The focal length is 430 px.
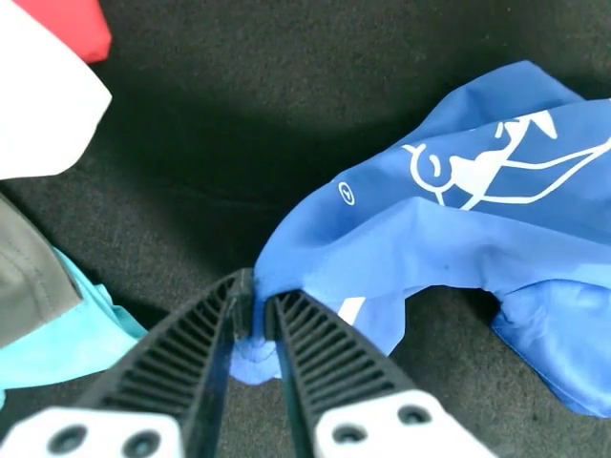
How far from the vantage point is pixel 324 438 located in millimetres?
73

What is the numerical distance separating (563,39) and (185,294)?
0.817ft

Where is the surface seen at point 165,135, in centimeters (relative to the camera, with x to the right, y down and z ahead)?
(-7.2, -4.9, 24.3)

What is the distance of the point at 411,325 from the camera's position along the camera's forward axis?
0.23 m

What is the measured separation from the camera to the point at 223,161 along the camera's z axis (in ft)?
0.79

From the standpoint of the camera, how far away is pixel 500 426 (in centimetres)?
22.9

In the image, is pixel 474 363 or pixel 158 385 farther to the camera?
pixel 474 363

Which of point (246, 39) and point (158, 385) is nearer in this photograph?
point (158, 385)

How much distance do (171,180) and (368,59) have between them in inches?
5.05

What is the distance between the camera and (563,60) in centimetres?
23.6

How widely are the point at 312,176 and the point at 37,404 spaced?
199mm

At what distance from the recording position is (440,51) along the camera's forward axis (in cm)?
23.8

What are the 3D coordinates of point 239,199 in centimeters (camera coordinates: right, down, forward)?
(-3.1, -1.3, 24.0)

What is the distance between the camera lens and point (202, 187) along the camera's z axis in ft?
0.79

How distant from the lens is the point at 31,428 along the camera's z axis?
71 millimetres

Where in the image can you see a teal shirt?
[57,338]

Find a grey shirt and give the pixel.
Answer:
(24, 277)

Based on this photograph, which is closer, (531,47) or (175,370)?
(175,370)
